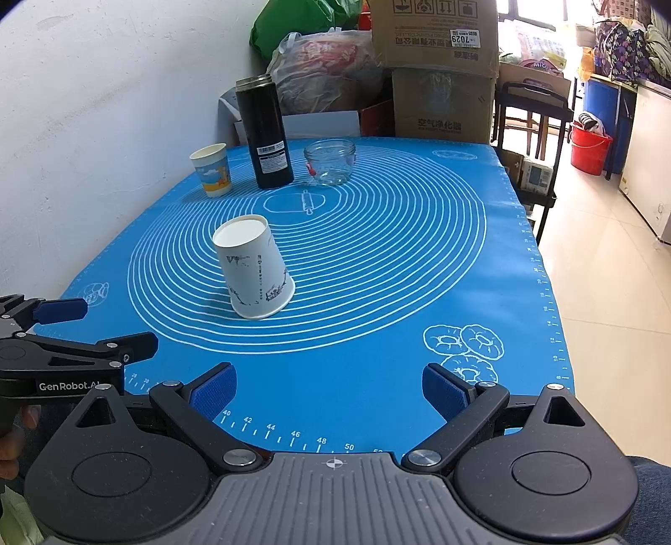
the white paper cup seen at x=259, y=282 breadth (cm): 5.4
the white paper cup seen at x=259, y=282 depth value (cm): 27.0
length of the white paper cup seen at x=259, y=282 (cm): 9.7
